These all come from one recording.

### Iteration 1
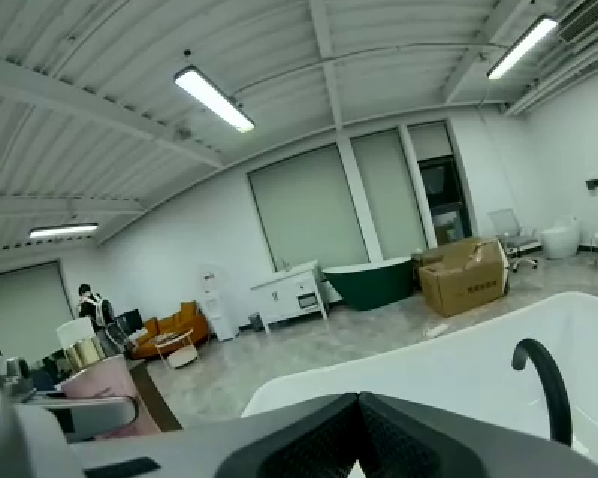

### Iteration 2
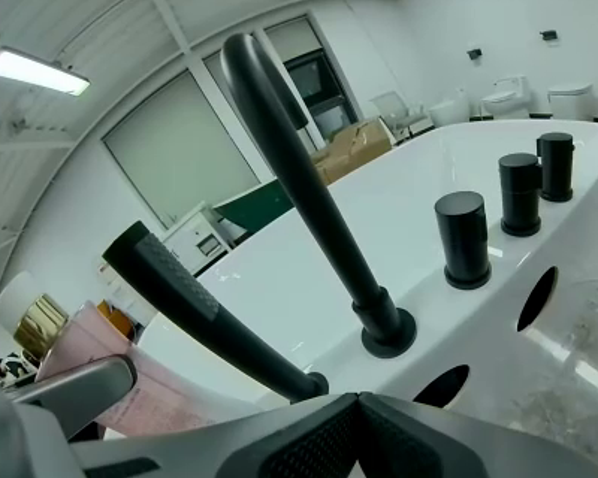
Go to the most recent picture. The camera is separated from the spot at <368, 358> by 0.17 m.
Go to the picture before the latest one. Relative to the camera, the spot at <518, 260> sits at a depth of 2.31 m.
